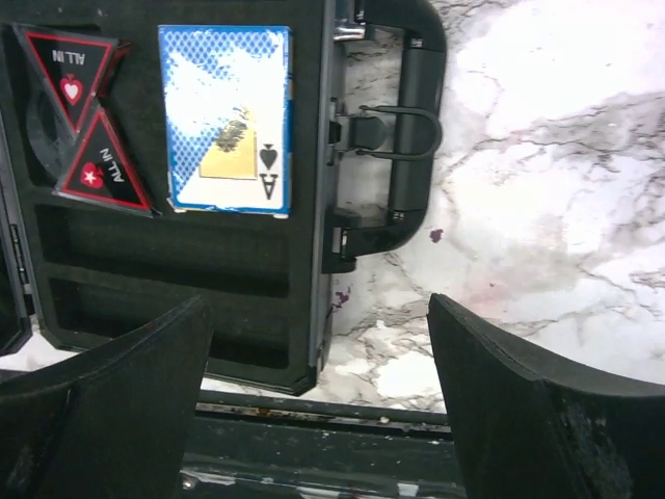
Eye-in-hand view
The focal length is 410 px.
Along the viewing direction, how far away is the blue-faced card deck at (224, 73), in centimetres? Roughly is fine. 20
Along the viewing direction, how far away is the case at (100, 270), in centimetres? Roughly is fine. 27
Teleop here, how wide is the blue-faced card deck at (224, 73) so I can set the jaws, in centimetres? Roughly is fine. 6
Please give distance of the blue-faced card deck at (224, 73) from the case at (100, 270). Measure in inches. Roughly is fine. 6
